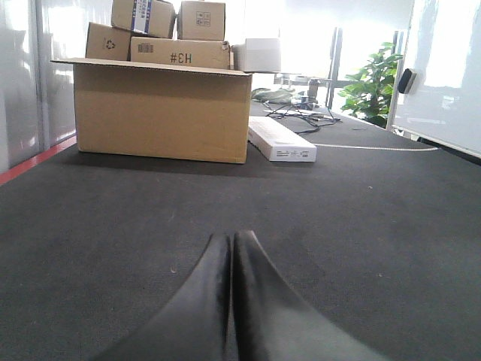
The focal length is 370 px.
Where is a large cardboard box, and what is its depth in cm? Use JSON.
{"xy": [147, 109], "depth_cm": 94.6}
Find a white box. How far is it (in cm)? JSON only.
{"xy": [258, 56], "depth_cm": 86.2}
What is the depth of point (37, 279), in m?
0.438
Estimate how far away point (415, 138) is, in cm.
164.2
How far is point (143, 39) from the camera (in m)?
0.942
